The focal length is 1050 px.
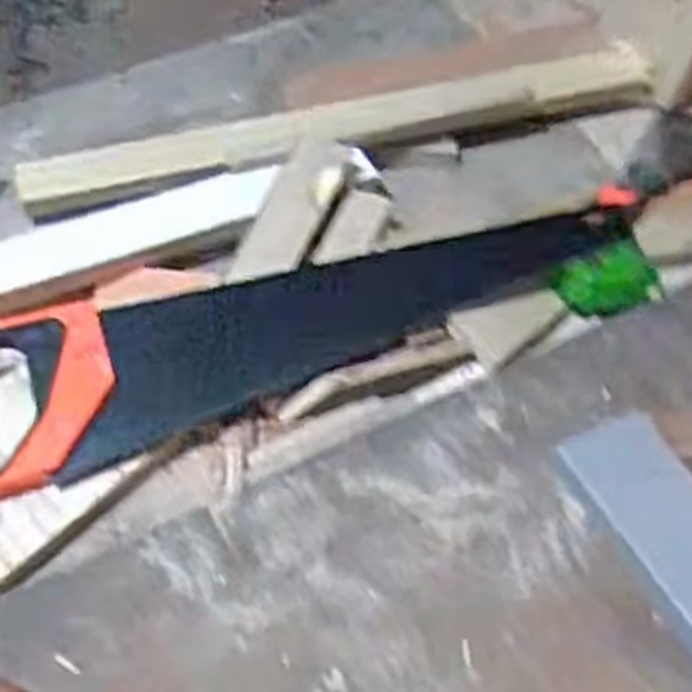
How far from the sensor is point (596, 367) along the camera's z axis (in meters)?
0.707

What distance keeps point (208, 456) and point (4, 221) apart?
25.8 centimetres

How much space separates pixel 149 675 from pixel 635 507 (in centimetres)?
29.6

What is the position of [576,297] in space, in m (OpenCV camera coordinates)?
(0.162, -0.034, 0.768)

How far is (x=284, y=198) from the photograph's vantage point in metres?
0.787

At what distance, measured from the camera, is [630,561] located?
0.618 metres

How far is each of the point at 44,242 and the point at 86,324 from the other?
0.117 meters

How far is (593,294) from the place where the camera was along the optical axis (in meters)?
0.764

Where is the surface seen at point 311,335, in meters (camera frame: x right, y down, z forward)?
(-0.025, -0.007, 0.725)

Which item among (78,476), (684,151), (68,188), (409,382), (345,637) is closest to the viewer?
(345,637)

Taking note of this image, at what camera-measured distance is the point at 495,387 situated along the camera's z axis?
0.684m

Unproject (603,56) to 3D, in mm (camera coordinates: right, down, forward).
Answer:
(206, -235, 877)

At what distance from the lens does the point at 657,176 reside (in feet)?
3.031

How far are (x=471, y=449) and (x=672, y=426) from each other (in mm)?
129

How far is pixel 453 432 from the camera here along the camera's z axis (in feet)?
2.158

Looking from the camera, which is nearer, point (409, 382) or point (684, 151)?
point (409, 382)

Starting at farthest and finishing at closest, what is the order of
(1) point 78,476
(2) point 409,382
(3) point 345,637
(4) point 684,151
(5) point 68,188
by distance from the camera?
(4) point 684,151 > (5) point 68,188 > (2) point 409,382 > (1) point 78,476 > (3) point 345,637

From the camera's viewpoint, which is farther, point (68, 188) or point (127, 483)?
point (68, 188)

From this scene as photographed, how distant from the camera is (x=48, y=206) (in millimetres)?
804

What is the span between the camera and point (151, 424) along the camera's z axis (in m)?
0.675

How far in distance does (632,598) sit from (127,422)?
0.321 m

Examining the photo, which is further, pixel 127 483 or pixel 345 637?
pixel 127 483

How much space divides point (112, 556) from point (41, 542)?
0.183 feet
